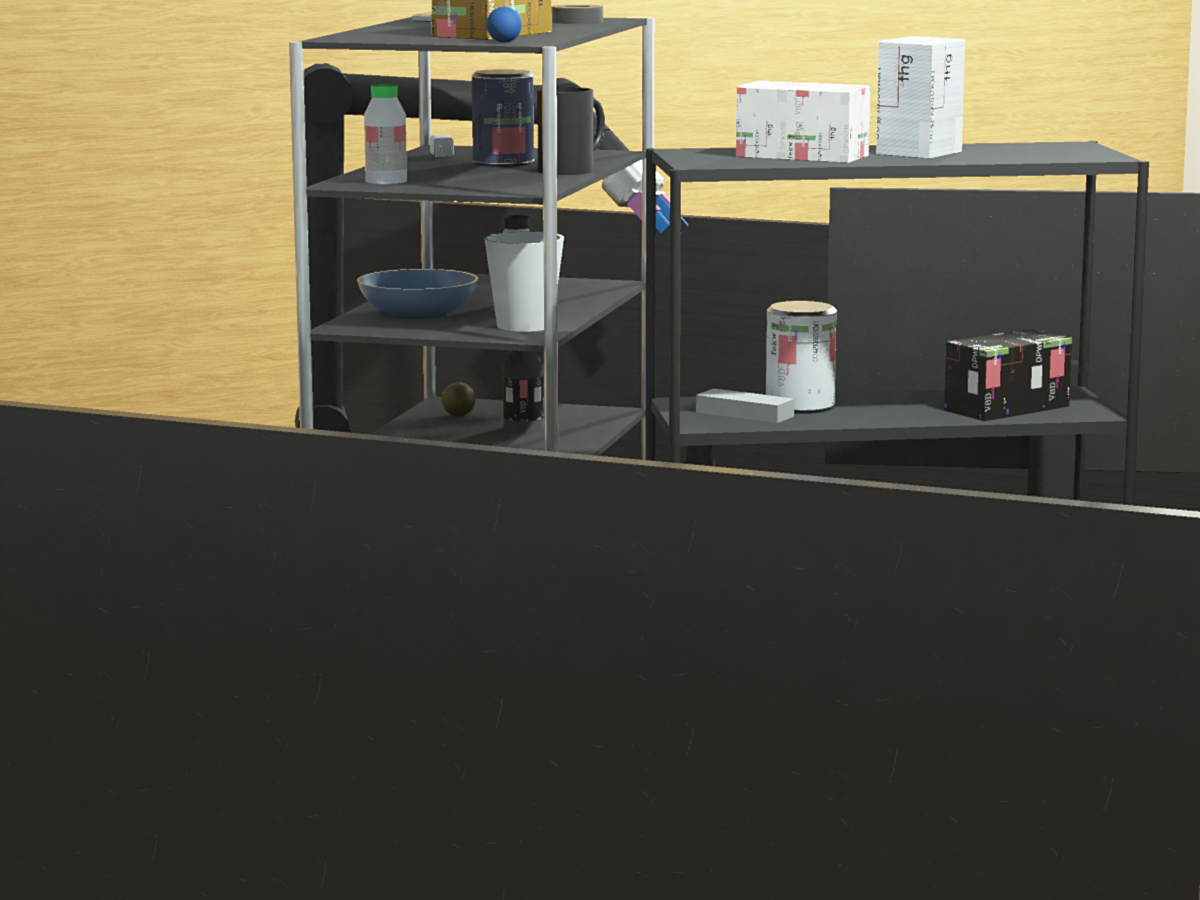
- Determine whether the spot at (842, 460) or the spot at (197, 392) is closer to the camera.
= spot at (842, 460)
- Determine whether the spot at (258, 42) or the box near (802, 121) is closer to the camera.
= box near (802, 121)
- Determine whether the spot at (359, 417) or the spot at (495, 860) is closer to the camera.
= spot at (495, 860)
- How far into the scene is the spot at (847, 143), counting from the camera in m? Leave out the unit.
= 2.75
- how far away is the bowl near (417, 291) from the camera in this shot
Use m. Leave out the unit.
= 3.08
- Find the real distance, not the image one, between the bowl near (417, 291) and the box near (802, 121). Use m. Leave out the unit.
= 0.55
